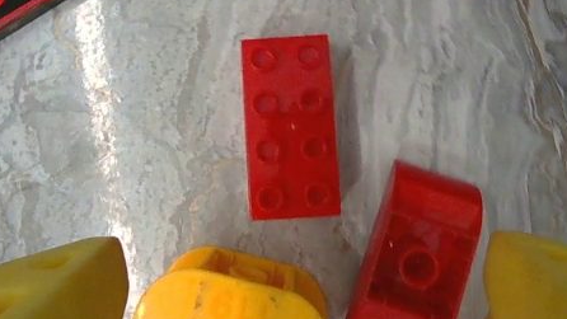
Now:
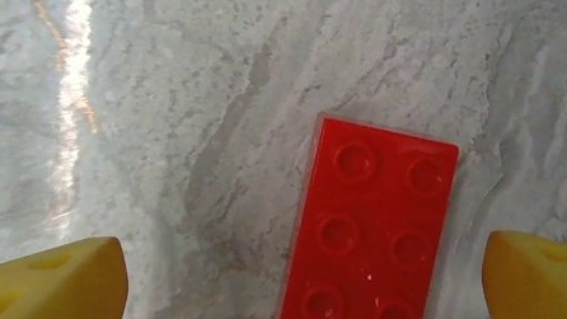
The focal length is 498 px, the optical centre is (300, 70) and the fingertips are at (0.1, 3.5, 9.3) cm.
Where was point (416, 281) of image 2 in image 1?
[322, 122]
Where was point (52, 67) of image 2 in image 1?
[74, 68]
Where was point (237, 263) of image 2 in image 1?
[221, 160]
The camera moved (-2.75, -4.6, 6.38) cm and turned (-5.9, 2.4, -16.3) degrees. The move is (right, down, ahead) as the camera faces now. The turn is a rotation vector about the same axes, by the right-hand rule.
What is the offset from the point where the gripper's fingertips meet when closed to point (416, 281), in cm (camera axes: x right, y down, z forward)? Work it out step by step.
Same point in image 1: (322, 122)
Lens distortion: small
With the camera's turn undone = (322, 122) rotated by (5.9, -2.4, 16.3) degrees = (293, 72)
Disparity in y = 72 - 281 = -209 px
Pixels from centre = 72 - 70 = 2 px
Depth = (focal length * move down - pixels from centre * move ahead) / disparity = (498 * (-4.6) - 2 * 6.38) / (-209) = (-2290.8 - 12.76) / (-209) = -2303.56 / (-209) = 11.0 cm
Right of the camera = (x - centre x) * depth / focal length = (416 - 300) * 11.0 / 498 = 2.6 cm
Down from the camera = (y - centre y) * depth / focal length = (281 - 70) * 11.0 / 498 = 4.7 cm
Offset = (right, down, depth) - fingertips = (2.6, 4.7, 11.0) - (0.1, 3.5, 9.3) = (2.5, 1.2, 1.7) cm
Between the fingers? no
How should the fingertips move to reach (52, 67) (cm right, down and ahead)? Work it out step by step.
Same point in image 1: (74, 68)
Lens distortion: small
With the camera's turn undone = (74, 68) rotated by (5.9, -2.4, 16.3) degrees = (63, -52)
Disparity in y = -52 - 67 = -119 px
Pixels from centre = -52 - 70 = -122 px
Depth = (focal length * move down - pixels from centre * move ahead) / disparity = (498 * (-4.6) - (-122) * 6.38) / (-119) = (-2290.8 - (-778.36)) / (-119) = -1512.44 / (-119) = 12.7 cm
Right of the camera = (x - centre x) * depth / focal length = (52 - 300) * 12.7 / 498 = -6.3 cm
Down from the camera = (y - centre y) * depth / focal length = (67 - 70) * 12.7 / 498 = -0.1 cm
Offset = (right, down, depth) - fingertips = (-6.3, -0.1, 12.7) - (0.1, 3.5, 9.3) = (-6.4, -3.6, 3.4) cm
Between the fingers? no
